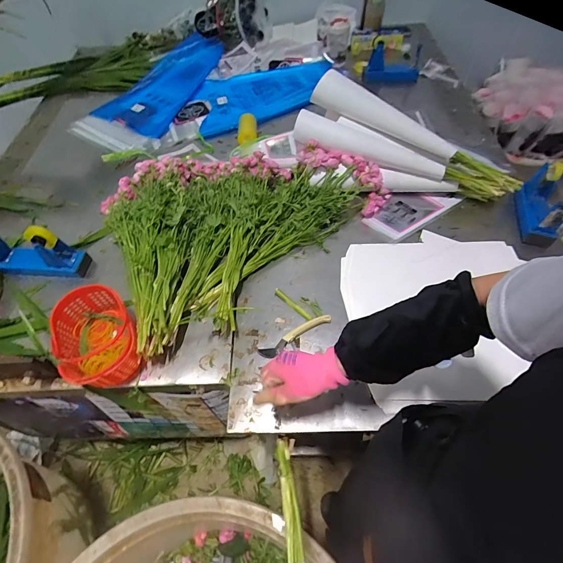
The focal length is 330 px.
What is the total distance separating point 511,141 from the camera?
1630 millimetres

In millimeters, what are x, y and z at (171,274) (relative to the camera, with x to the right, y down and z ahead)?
(-240, -15, 716)

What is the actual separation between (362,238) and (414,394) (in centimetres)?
39.7

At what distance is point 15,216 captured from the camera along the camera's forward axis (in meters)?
0.963

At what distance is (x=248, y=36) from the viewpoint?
5.549ft

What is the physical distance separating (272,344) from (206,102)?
3.500 ft

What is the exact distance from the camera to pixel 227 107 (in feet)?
4.164

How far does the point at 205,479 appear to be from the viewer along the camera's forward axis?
1221 millimetres

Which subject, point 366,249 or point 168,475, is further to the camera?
point 168,475

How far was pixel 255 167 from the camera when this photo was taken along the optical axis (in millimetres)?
922

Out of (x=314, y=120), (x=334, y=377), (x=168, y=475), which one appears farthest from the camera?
(x=168, y=475)

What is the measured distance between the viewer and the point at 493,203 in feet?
2.979

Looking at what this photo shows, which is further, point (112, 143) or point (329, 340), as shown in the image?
point (112, 143)

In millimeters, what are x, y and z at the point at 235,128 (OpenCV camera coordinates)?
(-166, -550, 1178)

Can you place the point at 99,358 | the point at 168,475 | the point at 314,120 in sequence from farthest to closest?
1. the point at 168,475
2. the point at 314,120
3. the point at 99,358

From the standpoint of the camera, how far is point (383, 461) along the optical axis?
1.679ft

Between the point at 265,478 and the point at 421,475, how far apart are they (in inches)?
38.00

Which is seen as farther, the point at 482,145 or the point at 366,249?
the point at 482,145

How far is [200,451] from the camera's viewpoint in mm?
1275

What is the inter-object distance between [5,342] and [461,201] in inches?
46.02

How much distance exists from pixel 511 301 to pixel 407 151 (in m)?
0.694

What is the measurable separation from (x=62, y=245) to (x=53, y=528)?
766 mm

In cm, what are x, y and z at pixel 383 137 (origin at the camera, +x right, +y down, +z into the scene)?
(28.3, -40.1, 91.2)
